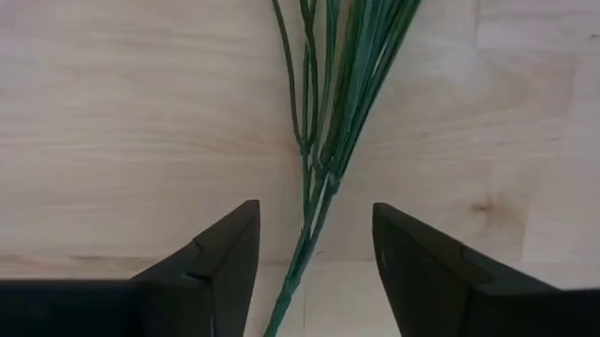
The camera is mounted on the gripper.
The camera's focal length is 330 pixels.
Locate a green stem and estimate the distance from the camera (inches). Answer in JSON.
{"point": [318, 184], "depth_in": 5.5}
